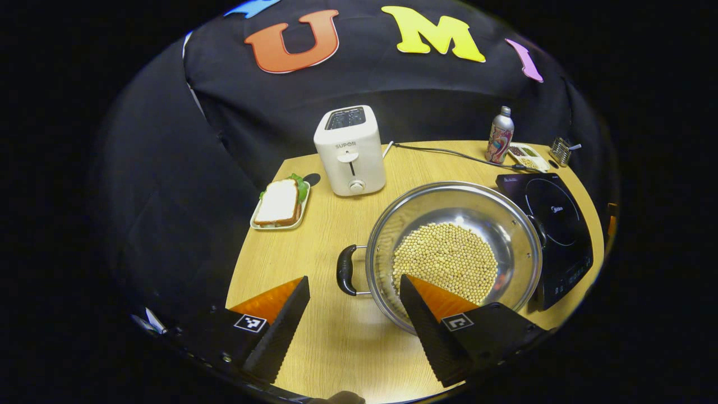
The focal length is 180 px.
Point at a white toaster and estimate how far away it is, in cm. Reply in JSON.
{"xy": [348, 142], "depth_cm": 27.7}
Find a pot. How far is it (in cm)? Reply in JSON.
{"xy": [457, 202], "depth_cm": 26.2}
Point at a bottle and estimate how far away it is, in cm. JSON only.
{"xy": [497, 136], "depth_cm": 31.2}
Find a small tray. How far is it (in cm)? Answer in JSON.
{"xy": [253, 225], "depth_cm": 34.5}
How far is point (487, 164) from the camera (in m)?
0.380
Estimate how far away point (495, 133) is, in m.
0.315
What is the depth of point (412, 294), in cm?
11.4
